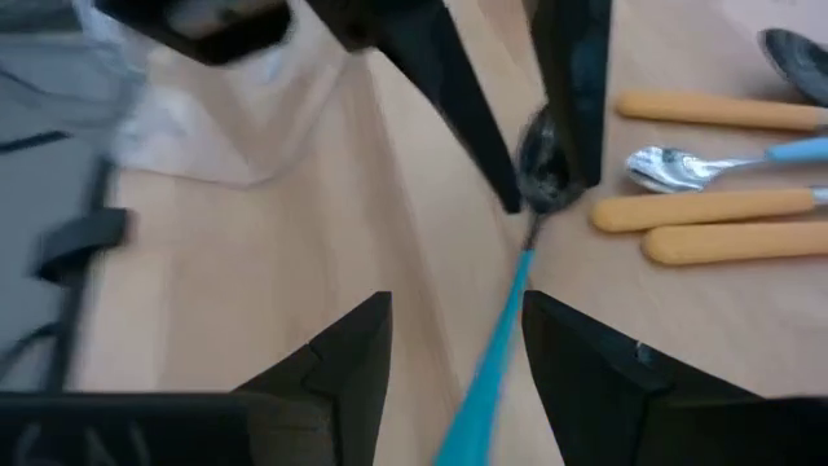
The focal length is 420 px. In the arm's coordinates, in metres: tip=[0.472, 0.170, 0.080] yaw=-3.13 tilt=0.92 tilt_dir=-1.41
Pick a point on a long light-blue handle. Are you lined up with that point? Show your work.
Long light-blue handle: at (498, 350)
Where the gripper would land if it went straight down: (477, 375)
Offset right in the image ≈ 0.010 m
Offset up in the image ≈ 0.011 m
Image right, in the arm's axes = (cos(yaw), sin(yaw)) = (cos(-3.13), sin(-3.13)) = (-1.000, -0.012)
Image up, in the arm's axes = (-sin(yaw), cos(yaw)) = (0.012, -1.000)
Move = offset right × image right + offset up × image up = 0.010 × (-1.000, -0.012) + 0.011 × (0.012, -1.000) = (-0.010, -0.011) m
Goal = tip + move = (0.472, 0.170) + (-0.010, -0.011) = (0.462, 0.159) m
Length of the move = √((-0.010)² + (-0.011)²) = 0.015 m
Lined up (within 0.02 m)? 0.015 < 0.02, so yes
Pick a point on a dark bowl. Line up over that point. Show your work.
Dark bowl: at (544, 168)
Where the gripper would land if it went straight down: (477, 375)
Offset right in the image ≈ 0.042 m
Offset up in the image ≈ 0.098 m
Image right, in the arm's axes = (cos(yaw), sin(yaw)) = (cos(-3.13), sin(-3.13)) = (-1.000, -0.012)
Image up, in the arm's axes = (-sin(yaw), cos(yaw)) = (0.012, -1.000)
Move = offset right × image right + offset up × image up = 0.042 × (-1.000, -0.012) + 0.098 × (0.012, -1.000) = (-0.041, -0.099) m
Goal = tip + move = (0.472, 0.170) + (-0.041, -0.099) = (0.431, 0.071) m
Length of the move = √((-0.041)² + (-0.099)²) = 0.107 m
Already lined up (within 0.02 m)? 0.107 ≥ 0.02, so no
